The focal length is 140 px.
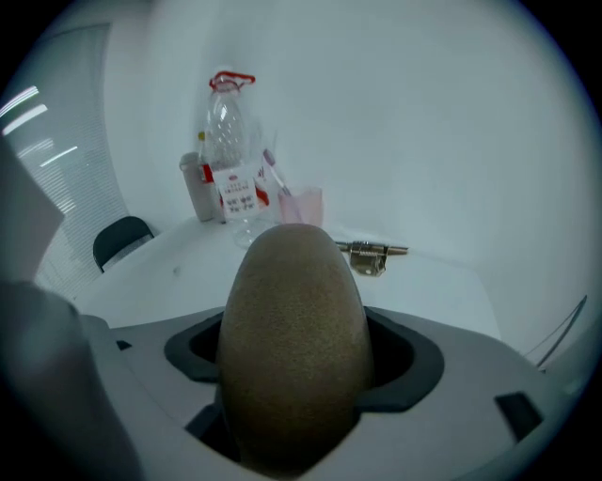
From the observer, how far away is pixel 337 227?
0.30 meters

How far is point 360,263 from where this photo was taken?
0.759 ft

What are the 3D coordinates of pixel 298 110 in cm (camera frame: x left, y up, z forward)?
(0.4, 23.4, 21.0)

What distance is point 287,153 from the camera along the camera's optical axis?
26.2 centimetres

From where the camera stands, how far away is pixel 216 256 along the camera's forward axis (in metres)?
0.28

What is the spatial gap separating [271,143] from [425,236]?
35.8 centimetres

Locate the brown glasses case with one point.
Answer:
(292, 329)

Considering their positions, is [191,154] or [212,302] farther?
[191,154]

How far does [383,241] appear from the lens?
26.7cm

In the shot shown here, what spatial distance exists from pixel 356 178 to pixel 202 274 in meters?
0.34

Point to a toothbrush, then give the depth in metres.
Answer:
[276, 174], 0.264 metres

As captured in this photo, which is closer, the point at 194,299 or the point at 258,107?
the point at 194,299

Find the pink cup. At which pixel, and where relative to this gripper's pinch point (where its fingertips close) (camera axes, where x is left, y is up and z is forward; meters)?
(304, 207), offset (-0.013, 0.106, 0.143)

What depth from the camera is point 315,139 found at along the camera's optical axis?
0.753 ft

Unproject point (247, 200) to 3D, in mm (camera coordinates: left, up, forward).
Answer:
(88, 61, 224)

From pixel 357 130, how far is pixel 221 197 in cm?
25.5

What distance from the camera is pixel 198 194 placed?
1.228 ft

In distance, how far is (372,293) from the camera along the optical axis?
18.9cm

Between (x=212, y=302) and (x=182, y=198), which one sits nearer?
(x=212, y=302)

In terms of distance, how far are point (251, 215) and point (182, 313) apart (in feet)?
0.67
